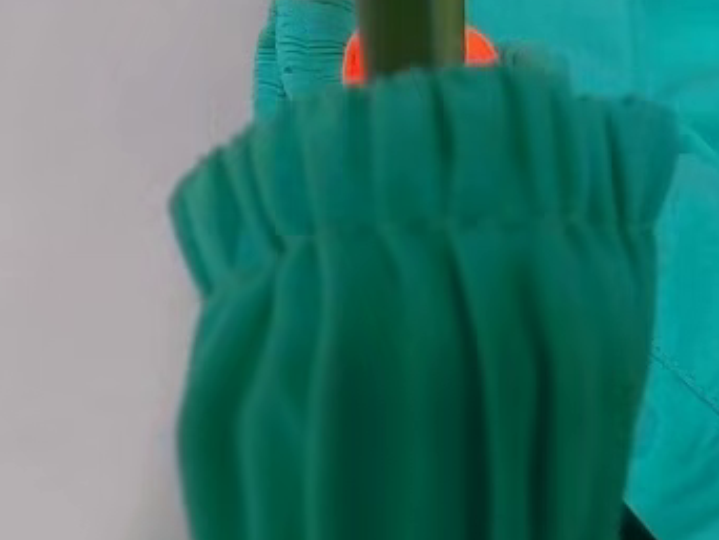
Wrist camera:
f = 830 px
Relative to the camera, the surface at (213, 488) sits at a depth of 67 mm.
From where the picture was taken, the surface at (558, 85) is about 75 mm away.
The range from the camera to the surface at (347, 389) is 63 mm.
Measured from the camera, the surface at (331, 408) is 63 mm away.
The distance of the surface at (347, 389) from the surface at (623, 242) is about 28 mm.
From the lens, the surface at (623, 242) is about 72 mm away.
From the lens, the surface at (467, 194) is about 69 mm away.
